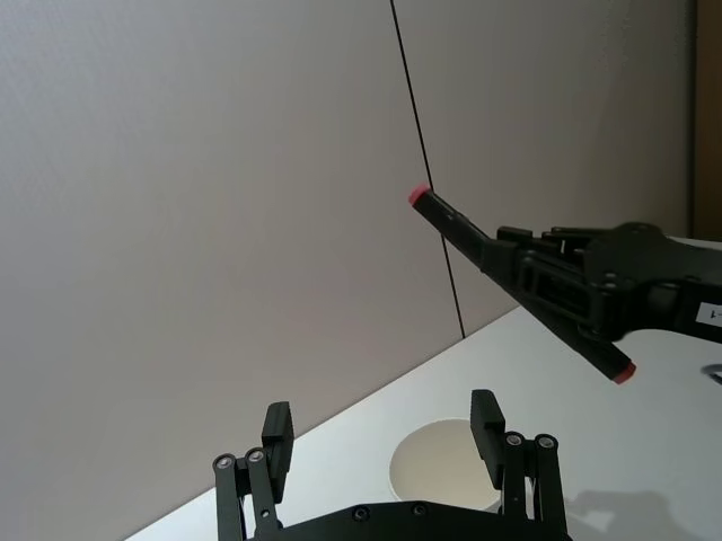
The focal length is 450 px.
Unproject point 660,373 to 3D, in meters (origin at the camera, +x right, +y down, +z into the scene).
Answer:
(0.327, 0.121, 0.484)

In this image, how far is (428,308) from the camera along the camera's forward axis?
59.8 centimetres

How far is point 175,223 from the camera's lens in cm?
43.4

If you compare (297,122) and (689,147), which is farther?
(689,147)

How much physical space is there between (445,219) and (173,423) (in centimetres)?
38.2

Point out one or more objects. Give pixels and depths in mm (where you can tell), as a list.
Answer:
- white paper cup (442, 464): 337 mm
- pen (508, 283)

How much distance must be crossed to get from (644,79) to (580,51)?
16.7 centimetres

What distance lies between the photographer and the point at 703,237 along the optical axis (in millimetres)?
841

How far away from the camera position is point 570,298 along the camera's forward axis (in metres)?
0.194

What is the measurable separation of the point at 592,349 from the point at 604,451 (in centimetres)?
25.3

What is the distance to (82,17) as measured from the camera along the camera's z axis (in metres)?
0.369

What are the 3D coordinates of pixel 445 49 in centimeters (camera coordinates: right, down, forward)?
(10.0, -26.2, 53.8)

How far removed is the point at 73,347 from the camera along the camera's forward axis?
41.0 centimetres

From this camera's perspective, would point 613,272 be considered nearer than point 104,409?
Yes

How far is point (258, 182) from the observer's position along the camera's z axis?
1.525 ft

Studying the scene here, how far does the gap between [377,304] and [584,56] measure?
479mm

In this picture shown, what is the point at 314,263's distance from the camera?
1.674 feet

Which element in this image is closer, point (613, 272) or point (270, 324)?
point (613, 272)
